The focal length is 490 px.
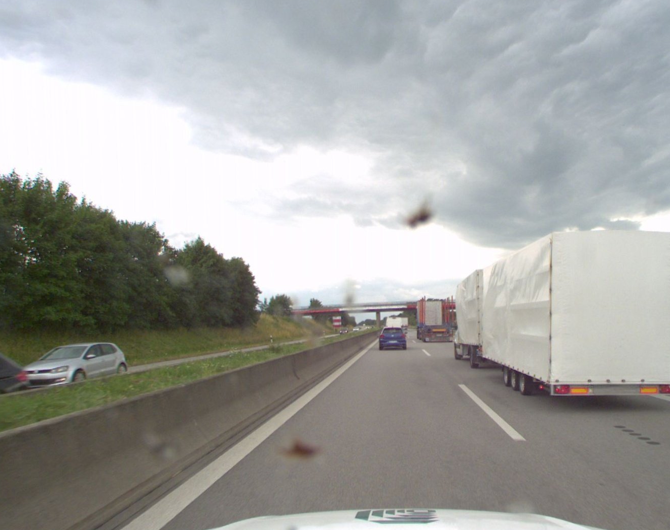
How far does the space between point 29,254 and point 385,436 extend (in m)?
33.2

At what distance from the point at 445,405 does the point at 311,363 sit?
630cm

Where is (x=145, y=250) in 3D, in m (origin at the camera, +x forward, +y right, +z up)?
(45.24, -16.11, 1.03)

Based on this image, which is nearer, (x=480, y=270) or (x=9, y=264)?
(x=480, y=270)

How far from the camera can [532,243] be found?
29.6 feet

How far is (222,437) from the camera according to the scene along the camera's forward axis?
257 inches

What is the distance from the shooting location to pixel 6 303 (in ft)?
97.3

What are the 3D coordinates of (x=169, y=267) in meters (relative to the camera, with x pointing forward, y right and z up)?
(50.10, -15.70, -0.47)

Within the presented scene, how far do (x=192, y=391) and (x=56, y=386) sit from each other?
6.16 ft

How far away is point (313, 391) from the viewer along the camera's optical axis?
1149cm

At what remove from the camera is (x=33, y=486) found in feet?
11.6

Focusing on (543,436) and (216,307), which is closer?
(543,436)

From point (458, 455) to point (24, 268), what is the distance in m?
33.7

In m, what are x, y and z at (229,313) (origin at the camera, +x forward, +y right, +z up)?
(63.95, -13.00, -6.34)

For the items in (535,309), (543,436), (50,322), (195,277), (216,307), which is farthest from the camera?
(216,307)

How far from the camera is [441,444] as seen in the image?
587 centimetres

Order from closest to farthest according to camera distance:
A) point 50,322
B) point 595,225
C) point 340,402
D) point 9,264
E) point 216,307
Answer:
point 595,225 → point 340,402 → point 9,264 → point 50,322 → point 216,307

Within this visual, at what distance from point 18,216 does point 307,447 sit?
103 ft

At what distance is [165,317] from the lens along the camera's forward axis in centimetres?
4841

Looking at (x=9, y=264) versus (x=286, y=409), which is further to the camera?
(x=9, y=264)

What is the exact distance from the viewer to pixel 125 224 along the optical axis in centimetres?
4669

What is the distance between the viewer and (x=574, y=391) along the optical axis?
6.75 meters

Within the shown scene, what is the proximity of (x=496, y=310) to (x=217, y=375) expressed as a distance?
7.16 meters
